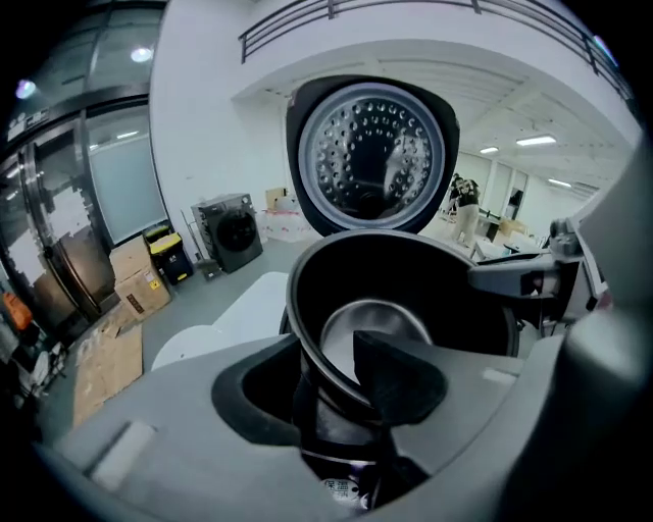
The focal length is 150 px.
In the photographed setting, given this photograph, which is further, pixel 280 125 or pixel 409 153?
pixel 280 125

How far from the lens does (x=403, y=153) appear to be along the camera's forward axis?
19.3 cm

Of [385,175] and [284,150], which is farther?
[284,150]

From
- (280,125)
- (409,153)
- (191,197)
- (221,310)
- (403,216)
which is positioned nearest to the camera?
(409,153)

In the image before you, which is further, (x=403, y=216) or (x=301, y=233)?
(x=301, y=233)

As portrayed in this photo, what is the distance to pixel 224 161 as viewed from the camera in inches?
74.17

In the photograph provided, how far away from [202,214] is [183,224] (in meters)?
0.755

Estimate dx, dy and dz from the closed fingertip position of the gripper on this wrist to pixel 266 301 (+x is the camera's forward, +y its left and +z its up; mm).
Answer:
(326, 180, -72)

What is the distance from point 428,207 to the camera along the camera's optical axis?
0.233 meters

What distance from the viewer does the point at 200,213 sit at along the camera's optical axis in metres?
1.375

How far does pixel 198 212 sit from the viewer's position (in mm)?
1398

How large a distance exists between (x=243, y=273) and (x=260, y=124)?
8.645ft

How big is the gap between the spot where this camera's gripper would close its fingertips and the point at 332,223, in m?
0.188

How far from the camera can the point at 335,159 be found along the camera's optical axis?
0.670ft

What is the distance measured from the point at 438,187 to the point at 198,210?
2.003m

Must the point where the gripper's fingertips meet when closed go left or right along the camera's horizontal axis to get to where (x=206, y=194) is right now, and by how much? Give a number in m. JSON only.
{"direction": "left", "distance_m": 1.731}

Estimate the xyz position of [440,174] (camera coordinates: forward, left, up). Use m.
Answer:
(0.198, -0.191, 0.140)

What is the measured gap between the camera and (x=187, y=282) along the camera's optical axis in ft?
5.106

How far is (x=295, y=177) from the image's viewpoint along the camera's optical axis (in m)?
0.210

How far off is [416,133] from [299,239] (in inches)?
97.58

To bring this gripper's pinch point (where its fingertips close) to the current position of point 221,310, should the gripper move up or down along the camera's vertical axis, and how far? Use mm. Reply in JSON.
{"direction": "down", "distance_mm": 435}

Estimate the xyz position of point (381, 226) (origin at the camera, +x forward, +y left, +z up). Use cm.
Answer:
(26.3, -10.2, 5.9)

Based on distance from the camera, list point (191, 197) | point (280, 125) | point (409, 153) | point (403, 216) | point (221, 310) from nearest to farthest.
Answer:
point (409, 153) → point (403, 216) → point (221, 310) → point (191, 197) → point (280, 125)

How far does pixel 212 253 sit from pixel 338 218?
1996 millimetres

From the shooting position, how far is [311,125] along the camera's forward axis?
0.167 meters

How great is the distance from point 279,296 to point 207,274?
5.913ft

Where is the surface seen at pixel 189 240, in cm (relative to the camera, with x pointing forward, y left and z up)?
(180.0, 195.6, 28.1)
